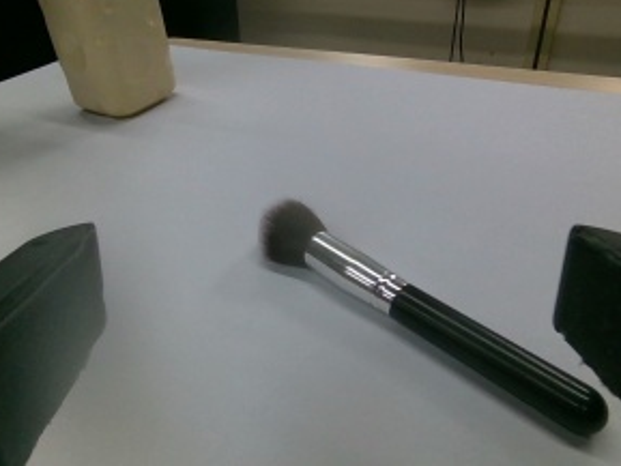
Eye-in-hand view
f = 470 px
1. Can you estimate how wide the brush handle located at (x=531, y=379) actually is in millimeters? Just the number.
15
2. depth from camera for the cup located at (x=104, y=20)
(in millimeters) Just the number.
380
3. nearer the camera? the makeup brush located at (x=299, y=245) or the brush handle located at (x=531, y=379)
brush handle
